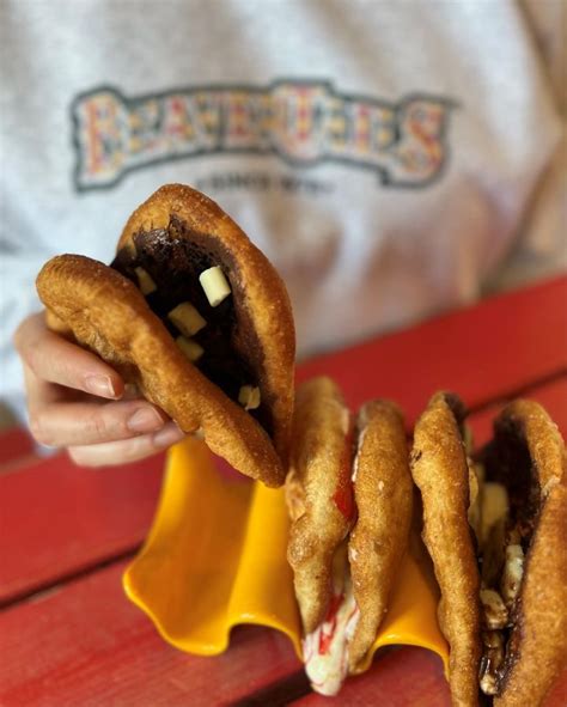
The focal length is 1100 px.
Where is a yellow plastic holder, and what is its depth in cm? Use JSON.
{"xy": [245, 566], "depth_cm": 48.6}
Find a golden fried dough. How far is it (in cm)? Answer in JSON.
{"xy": [226, 330], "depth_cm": 43.8}
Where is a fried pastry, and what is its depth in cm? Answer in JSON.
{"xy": [331, 517], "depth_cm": 42.6}
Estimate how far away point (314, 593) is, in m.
0.44
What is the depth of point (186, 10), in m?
0.70
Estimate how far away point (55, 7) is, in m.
0.67
